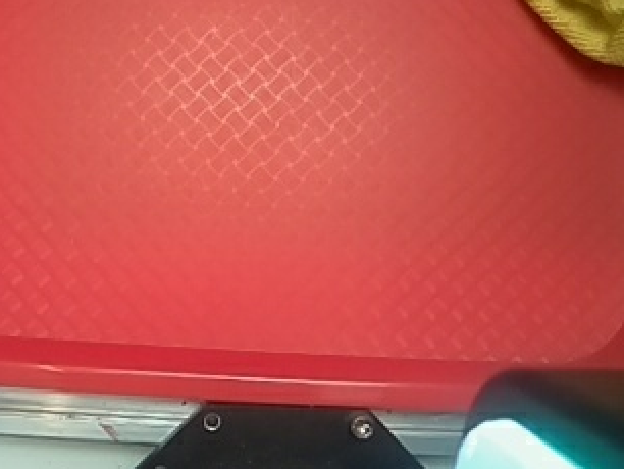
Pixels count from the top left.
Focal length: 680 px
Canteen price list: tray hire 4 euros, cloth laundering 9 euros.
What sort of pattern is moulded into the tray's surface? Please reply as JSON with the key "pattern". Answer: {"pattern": "basketweave"}
Is the spot at [537, 178] at less than 50 cm from the camera? Answer: yes
what depth is the red tray @ [196, 204] at
In centimeters, please. Answer: 29.2
Please tell me the depth of the spot at [62, 219] as seen from the camera. In centimeters, please. Answer: 28.2
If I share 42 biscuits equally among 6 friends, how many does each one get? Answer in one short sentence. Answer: Each friend gets 7 biscuits.
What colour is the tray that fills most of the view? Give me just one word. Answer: Red
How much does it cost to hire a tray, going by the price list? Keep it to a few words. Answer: 4 euros
How far is the red tray @ [196, 204] from the spot at [537, 178], in centimeters? Answer: 15.2
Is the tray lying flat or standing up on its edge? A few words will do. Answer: Lying flat
